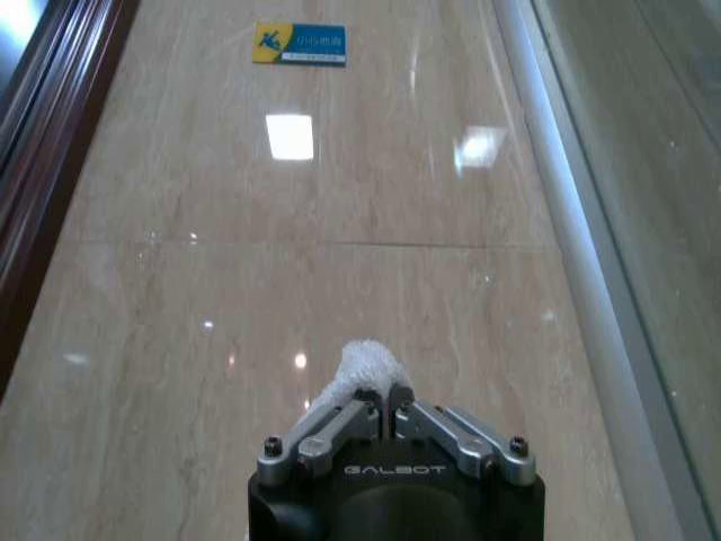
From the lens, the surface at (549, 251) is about 39.4 cm away.
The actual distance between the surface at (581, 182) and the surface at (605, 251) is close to 7.1 cm.
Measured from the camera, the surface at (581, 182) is 40.0 cm away.
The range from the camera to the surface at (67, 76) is 44.8 cm.
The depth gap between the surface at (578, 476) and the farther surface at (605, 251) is 5.6 cm.
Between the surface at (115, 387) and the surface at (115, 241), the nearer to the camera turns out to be the surface at (115, 387).
